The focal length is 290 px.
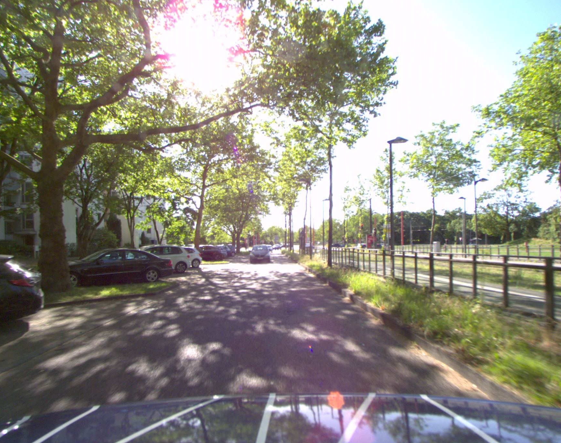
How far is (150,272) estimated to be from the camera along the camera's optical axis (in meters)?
11.7

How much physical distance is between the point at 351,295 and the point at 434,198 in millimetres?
23118

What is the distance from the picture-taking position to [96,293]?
9.00 metres

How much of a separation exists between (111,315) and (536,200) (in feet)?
199

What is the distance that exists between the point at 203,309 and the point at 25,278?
3787mm

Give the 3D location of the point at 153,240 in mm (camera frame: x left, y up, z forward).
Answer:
(30895, -4750, 70815)

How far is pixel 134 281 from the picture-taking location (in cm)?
1123

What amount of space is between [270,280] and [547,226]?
4932 centimetres

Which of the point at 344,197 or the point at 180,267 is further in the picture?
the point at 344,197

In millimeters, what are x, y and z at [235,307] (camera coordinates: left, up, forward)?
(1199, -2318, 7663)

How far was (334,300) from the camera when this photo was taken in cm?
838

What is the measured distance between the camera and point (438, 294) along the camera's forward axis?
7.25m

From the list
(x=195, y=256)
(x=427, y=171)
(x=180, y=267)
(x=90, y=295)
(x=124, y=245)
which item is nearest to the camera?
(x=90, y=295)

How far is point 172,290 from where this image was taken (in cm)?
1035

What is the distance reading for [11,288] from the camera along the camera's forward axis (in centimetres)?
503

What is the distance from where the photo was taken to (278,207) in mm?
51296

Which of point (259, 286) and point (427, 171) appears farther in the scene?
point (427, 171)

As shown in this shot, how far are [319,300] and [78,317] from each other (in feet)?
20.2

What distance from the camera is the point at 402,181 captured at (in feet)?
131

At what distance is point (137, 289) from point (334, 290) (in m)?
6.94

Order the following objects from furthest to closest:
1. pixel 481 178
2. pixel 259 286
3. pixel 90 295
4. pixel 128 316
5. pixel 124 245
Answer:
pixel 124 245 → pixel 481 178 → pixel 259 286 → pixel 90 295 → pixel 128 316

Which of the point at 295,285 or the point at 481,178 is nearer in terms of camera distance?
the point at 295,285

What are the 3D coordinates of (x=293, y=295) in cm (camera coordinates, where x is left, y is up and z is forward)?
(-43, -239, 933)
